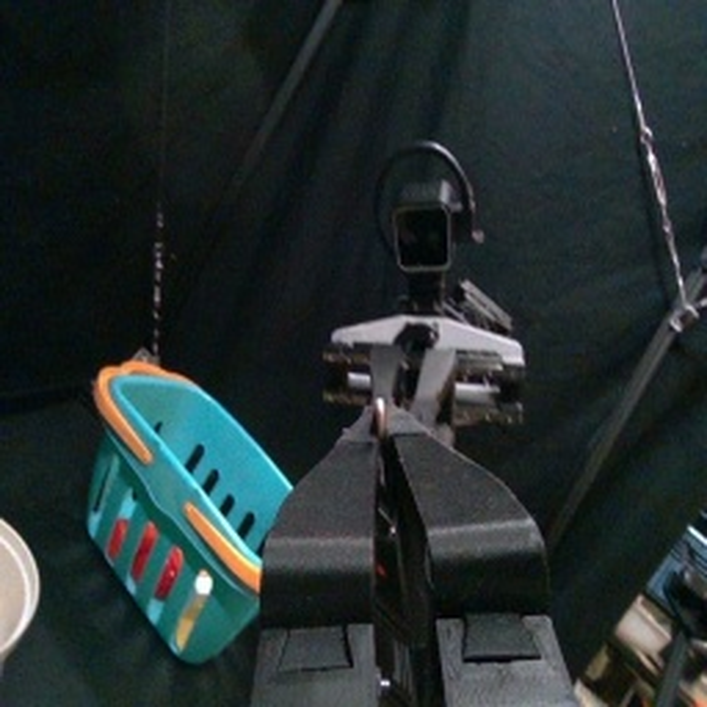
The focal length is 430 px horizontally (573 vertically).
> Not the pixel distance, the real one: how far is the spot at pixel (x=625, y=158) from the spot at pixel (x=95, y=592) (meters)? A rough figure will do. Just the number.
0.78
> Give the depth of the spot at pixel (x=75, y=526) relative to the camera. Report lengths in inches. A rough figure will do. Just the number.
17
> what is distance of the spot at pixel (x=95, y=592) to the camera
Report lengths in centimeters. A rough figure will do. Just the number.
39
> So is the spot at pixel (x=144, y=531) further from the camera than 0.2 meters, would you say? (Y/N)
Y.
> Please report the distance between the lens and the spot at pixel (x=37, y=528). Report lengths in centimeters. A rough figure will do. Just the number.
39
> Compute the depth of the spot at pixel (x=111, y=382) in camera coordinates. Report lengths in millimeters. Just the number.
394
